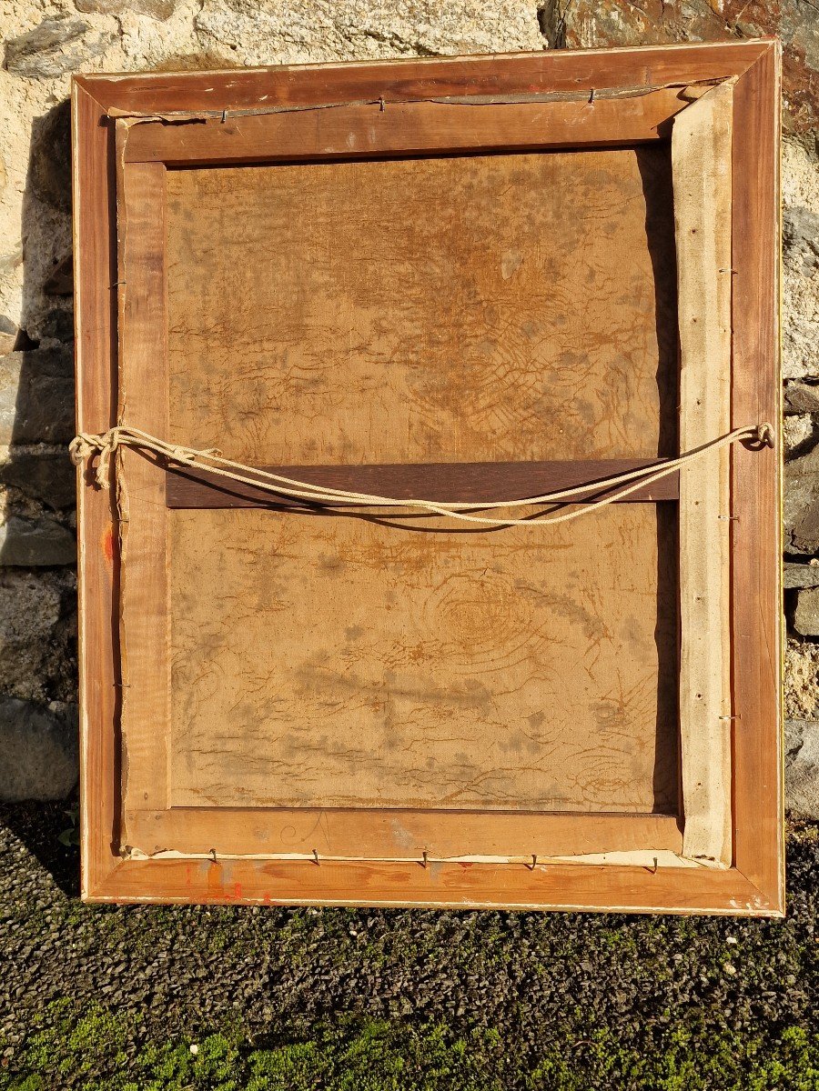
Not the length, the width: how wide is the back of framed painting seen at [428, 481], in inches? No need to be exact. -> It's about 26 inches across.
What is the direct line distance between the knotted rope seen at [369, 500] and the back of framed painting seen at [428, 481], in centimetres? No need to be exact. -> Roughly 6 centimetres in a straight line.
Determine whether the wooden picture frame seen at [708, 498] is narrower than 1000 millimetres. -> yes
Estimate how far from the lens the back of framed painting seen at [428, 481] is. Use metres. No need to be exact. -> Estimated at 0.99 metres.
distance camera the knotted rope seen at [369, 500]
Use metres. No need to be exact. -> About 0.97 metres from the camera.
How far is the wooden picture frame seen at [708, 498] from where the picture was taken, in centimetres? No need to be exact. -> Maybe 97 centimetres.
